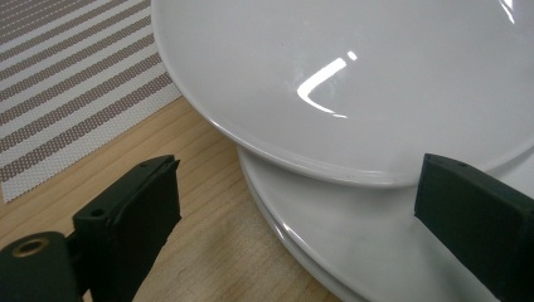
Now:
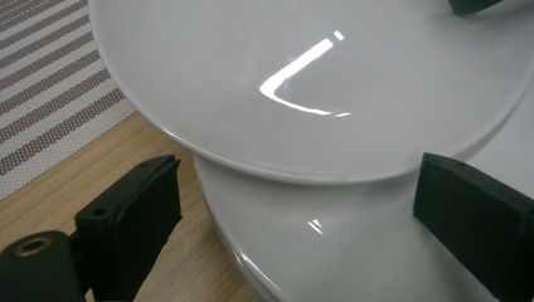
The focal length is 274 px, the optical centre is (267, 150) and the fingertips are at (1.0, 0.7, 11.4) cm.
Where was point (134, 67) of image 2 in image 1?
[188, 54]
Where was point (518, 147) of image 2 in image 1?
out of view
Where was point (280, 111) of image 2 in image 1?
[310, 111]
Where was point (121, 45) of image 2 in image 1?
[176, 34]
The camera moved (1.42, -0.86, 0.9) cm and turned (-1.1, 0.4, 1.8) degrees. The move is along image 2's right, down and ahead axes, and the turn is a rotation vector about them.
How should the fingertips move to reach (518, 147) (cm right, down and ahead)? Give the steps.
In image 1: out of view, so can't triangulate
Depth ≈ 11.2 cm
Right of the camera = (x - centre x) · depth / focal length = (518 - 267) · 11.2 / 274 = 10.3 cm
Down from the camera = (y - centre y) · depth / focal length = (147 - 150) · 11.2 / 274 = -0.1 cm
Offset = (right, down, depth) - fingertips = (10.3, -0.1, 11.2) - (1.0, 0.7, 11.4) = (9.3, -0.8, -0.2) cm
Would closing now pinch that exact spot? no
